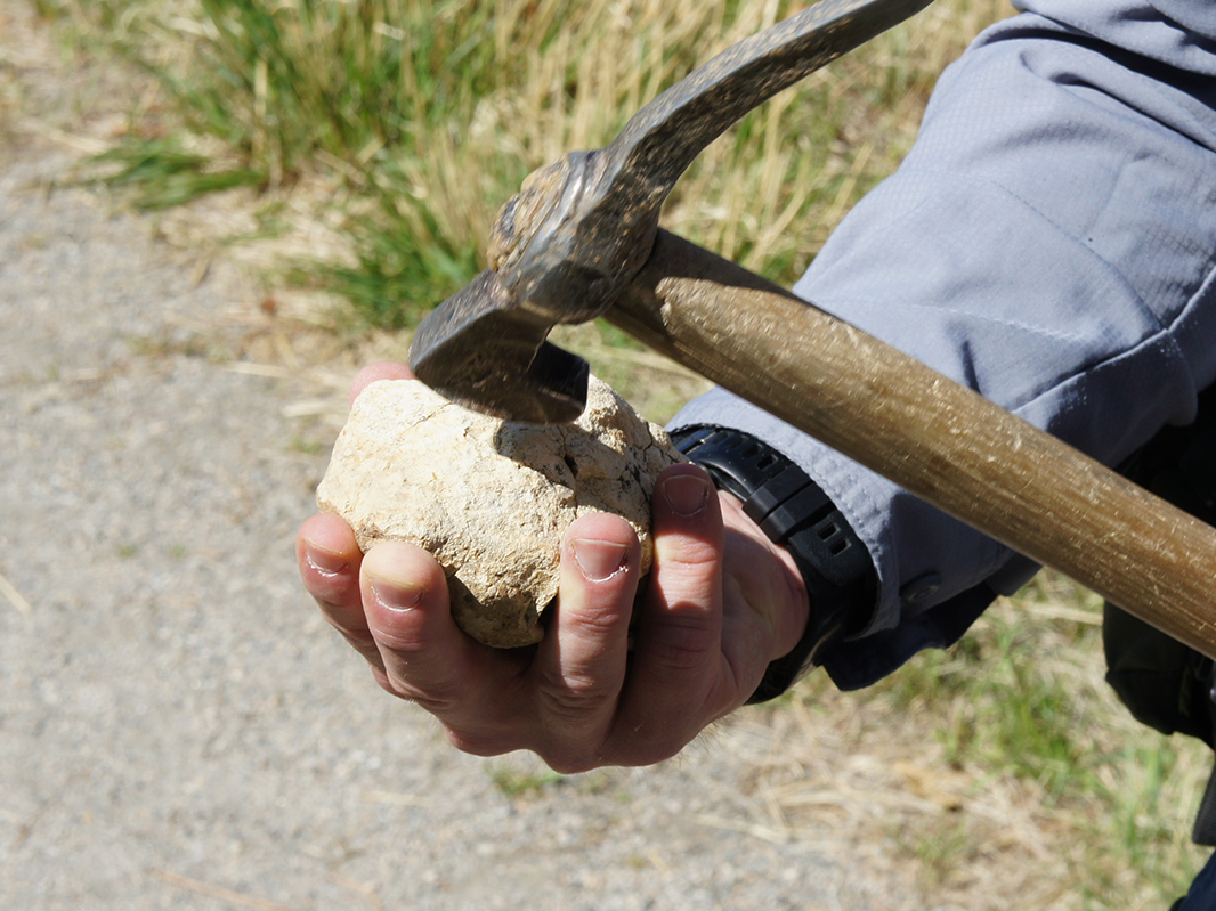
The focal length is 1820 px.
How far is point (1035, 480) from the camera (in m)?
0.409
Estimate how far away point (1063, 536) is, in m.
0.413
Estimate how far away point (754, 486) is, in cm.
47.8
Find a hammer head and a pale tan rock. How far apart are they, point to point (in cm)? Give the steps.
Hammer head: at (534, 298), depth ≈ 38.1 cm
Pale tan rock: at (491, 491), depth ≈ 43.9 cm
Difference in the image plane ≈ 4.7 cm
Depth difference = 43.9 - 38.1 = 5.8 cm
Total distance = sqrt(difference in the image plane^2 + depth difference^2) = sqrt(4.7^2 + 5.8^2) = 7.5 cm
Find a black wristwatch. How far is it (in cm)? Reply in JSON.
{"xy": [799, 537], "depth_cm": 47.3}
